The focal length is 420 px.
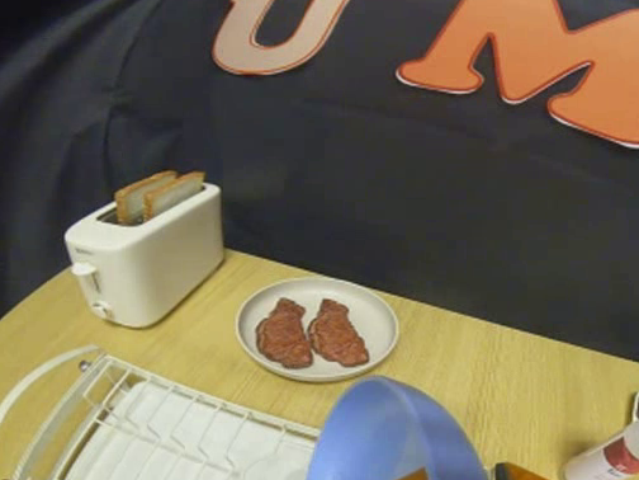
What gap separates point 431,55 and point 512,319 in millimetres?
447

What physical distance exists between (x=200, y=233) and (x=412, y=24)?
39.4 centimetres

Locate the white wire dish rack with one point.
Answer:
(142,464)

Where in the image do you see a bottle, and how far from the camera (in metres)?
(618, 457), 0.245 metres

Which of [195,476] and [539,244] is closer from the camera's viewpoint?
[195,476]

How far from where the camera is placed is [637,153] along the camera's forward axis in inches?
15.27

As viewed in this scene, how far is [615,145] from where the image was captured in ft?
1.31

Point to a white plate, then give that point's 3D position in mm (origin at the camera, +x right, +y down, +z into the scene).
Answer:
(317, 328), at (-4, 118, 486)

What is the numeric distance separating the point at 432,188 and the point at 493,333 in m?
0.24

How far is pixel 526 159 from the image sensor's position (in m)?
0.46

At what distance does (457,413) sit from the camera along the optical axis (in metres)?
0.40

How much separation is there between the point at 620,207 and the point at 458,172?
218mm

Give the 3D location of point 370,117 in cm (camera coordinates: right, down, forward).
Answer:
(5.6, -18.7, 53.1)

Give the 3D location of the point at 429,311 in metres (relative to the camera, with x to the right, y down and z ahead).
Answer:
(0.151, 0.114, 0.553)

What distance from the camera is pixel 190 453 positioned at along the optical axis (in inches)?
13.42

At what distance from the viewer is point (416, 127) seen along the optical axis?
51.1 cm

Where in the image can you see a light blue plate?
(383,450)

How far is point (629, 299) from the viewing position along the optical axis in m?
0.46

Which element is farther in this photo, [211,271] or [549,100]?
[211,271]

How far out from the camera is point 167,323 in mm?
506

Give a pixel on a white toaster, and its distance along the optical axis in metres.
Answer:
(146,252), 0.449 metres

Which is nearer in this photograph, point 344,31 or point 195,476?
point 195,476
